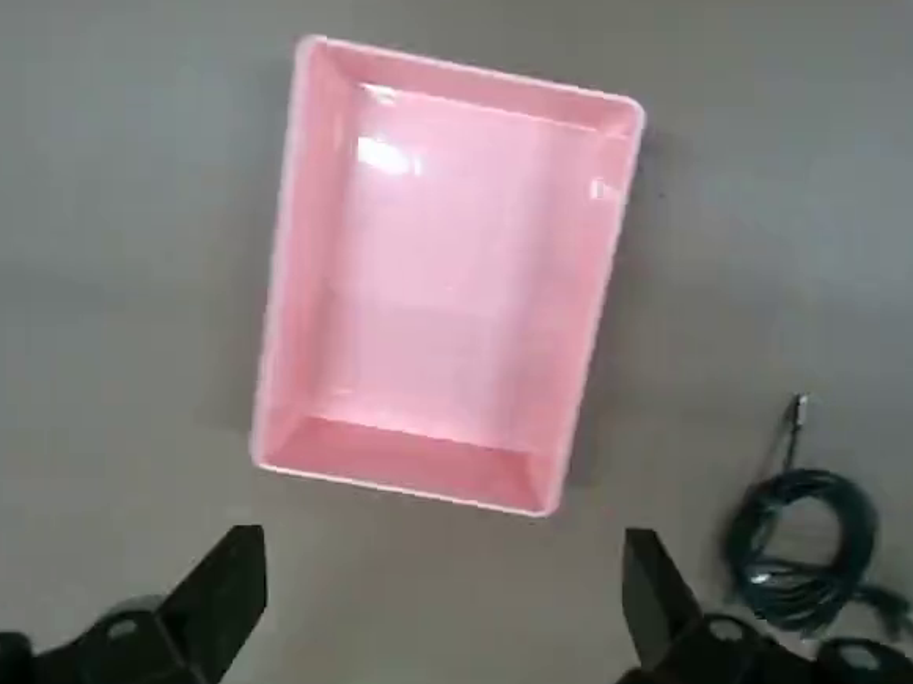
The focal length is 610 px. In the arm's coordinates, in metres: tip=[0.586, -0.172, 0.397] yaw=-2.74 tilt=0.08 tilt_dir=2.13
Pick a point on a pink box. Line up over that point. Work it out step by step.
Pink box: pixel (447, 268)
Where the gripper would land: (472, 306)
Error right in the image ~ -0.021 m
Error up in the image ~ 0.034 m
Image right, in the arm's axes = (cos(yaw), sin(yaw)) = (cos(-2.74), sin(-2.74)) = (-0.920, -0.391)
Image up, in the arm's axes = (-sin(yaw), cos(yaw)) = (0.391, -0.920)
Move = error right * image right + error up * image up = -0.021 * (-0.920, -0.391) + 0.034 * (0.391, -0.920) = (0.033, -0.023) m
Goal = tip + move = (0.586, -0.172) + (0.033, -0.023) = (0.619, -0.195) m
Length of the move = sqrt(0.033**2 + (-0.023)**2) = 0.040 m
Lined up already (within 0.02 m)? 0.040 >= 0.02, so no
